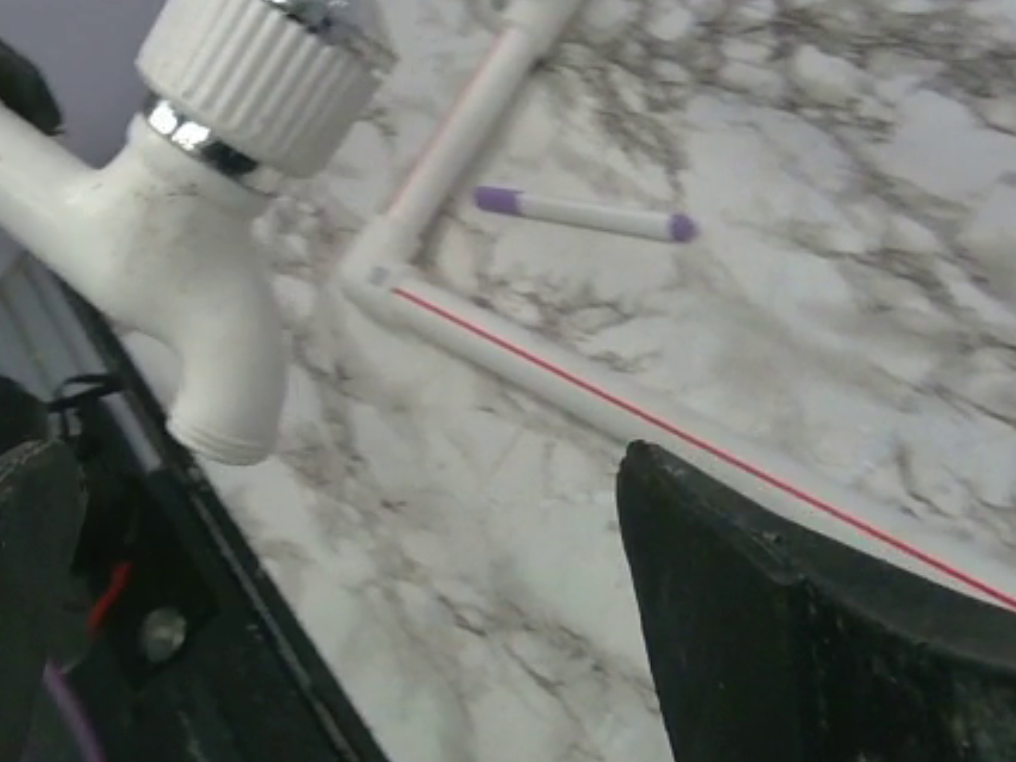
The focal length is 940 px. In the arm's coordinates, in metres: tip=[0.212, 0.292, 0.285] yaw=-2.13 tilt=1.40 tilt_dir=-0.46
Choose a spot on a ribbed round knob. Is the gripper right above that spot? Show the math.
Ribbed round knob: pixel (268, 51)
Where the gripper would land: (742, 692)
Error right in the picture ≈ 0.011 m, ignoring height (the point only appears left of the landing spot because of the viewpoint)
Error up in the picture ≈ 0.053 m
Picture right, in the arm's axes = (cos(yaw), sin(yaw)) = (cos(-2.13), sin(-2.13)) = (-0.531, -0.848)
Picture up, in the arm's axes = (-sin(yaw), cos(yaw)) = (0.848, -0.531)
Move = error right * picture right + error up * picture up = 0.011 * (-0.531, -0.848) + 0.053 * (0.848, -0.531) = (0.039, -0.037) m
New position = tip + move = (0.212, 0.292) + (0.039, -0.037) = (0.251, 0.255) m
Length of the move = sqrt(0.039^2 + (-0.037)^2) = 0.054 m
Lined up (within 0.02 m)? 0.054 >= 0.02, so no
